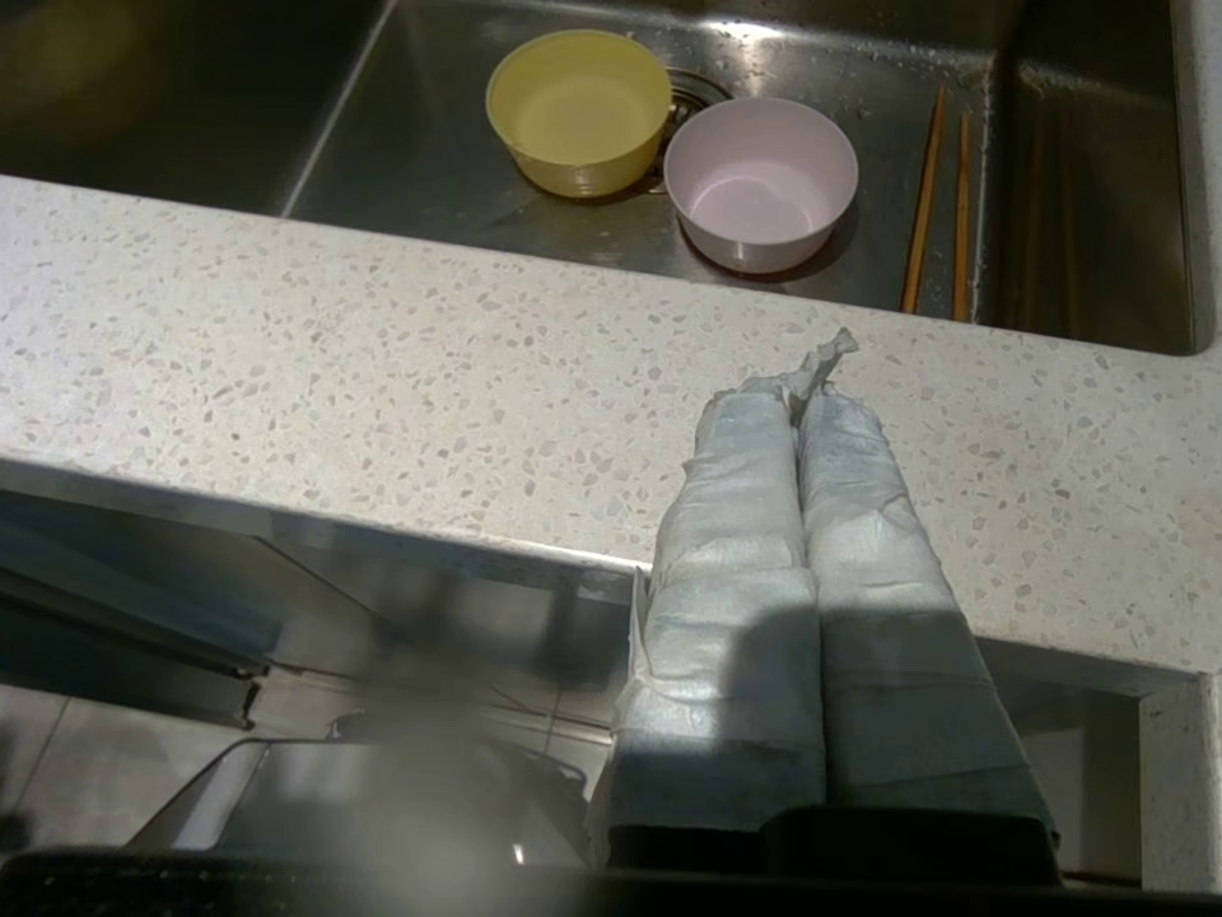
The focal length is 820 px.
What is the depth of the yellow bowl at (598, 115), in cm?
53.5
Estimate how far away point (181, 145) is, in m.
0.474
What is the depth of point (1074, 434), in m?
0.243
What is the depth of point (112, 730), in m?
1.026
